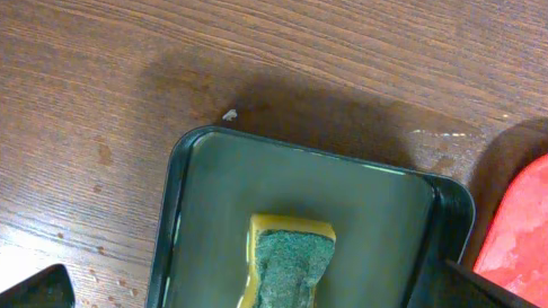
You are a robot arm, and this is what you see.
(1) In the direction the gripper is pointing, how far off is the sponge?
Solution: The sponge: 110 mm.
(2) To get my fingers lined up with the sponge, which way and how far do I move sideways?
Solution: That's 23 mm right.
